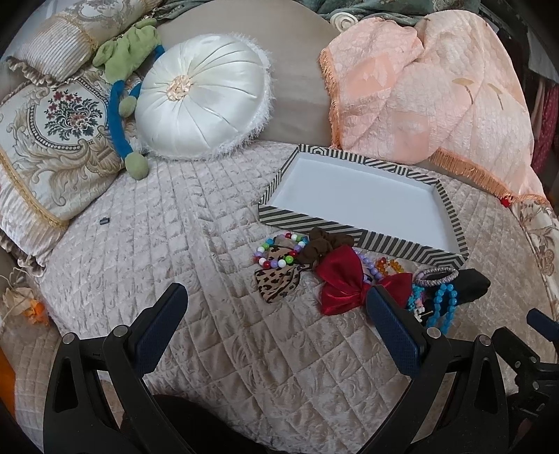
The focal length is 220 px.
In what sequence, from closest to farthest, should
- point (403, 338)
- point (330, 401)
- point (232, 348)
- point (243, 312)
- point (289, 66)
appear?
1. point (403, 338)
2. point (330, 401)
3. point (232, 348)
4. point (243, 312)
5. point (289, 66)

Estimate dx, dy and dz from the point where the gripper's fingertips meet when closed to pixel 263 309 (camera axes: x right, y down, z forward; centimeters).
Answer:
(-1.4, 5.2, 9.2)

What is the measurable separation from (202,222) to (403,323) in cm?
30.1

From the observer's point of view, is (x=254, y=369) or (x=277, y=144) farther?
(x=277, y=144)

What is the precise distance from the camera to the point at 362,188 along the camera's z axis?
0.39 meters

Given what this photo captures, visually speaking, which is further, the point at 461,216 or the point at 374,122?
the point at 374,122

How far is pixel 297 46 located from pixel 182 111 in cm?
34.7

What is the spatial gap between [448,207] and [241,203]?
0.39 metres

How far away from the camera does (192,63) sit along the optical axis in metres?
0.38

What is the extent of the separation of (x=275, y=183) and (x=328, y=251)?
16.3cm

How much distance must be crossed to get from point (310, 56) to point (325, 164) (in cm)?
31.7

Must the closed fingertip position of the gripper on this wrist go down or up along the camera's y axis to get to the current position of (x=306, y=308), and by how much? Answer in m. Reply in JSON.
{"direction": "down", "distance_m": 0.052}

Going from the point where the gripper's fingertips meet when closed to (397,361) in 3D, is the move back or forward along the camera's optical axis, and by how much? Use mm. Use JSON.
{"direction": "back", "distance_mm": 65}

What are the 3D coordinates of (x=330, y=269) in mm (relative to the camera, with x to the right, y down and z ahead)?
(57, 42, 220)

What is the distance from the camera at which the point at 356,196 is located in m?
0.37

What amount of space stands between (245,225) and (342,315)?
186mm

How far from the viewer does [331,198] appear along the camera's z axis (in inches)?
14.31

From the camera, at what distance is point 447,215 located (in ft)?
1.02

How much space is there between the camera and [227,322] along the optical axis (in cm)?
21.1

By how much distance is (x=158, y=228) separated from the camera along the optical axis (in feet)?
1.03

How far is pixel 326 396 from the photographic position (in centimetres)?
15.7

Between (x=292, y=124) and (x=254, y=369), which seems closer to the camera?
(x=254, y=369)

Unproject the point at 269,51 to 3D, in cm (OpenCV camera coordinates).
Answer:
(-1.9, -47.6, 43.3)

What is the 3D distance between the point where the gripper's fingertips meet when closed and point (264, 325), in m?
0.10

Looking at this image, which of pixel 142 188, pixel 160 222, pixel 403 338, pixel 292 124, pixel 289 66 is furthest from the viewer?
pixel 292 124

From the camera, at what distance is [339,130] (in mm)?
500

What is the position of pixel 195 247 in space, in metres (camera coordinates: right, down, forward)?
(-0.113, 0.025, 0.285)
